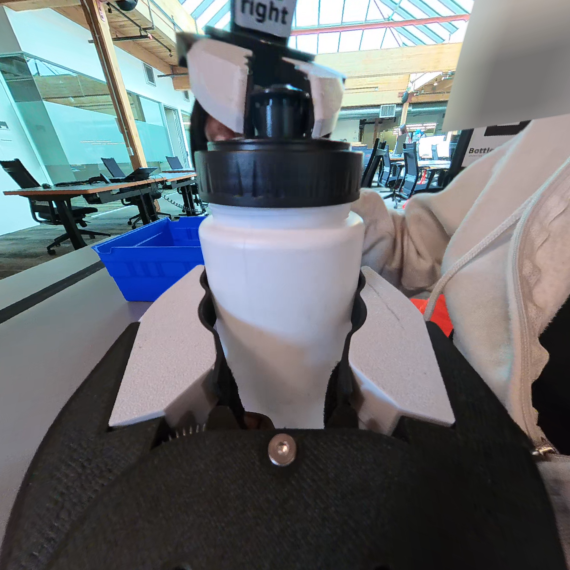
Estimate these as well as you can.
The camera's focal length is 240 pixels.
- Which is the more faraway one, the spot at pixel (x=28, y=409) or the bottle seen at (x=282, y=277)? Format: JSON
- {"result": "spot at pixel (x=28, y=409)"}
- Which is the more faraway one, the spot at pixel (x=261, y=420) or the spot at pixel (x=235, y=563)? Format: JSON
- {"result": "spot at pixel (x=261, y=420)"}
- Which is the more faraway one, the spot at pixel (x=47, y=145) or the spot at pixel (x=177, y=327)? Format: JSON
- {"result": "spot at pixel (x=47, y=145)"}
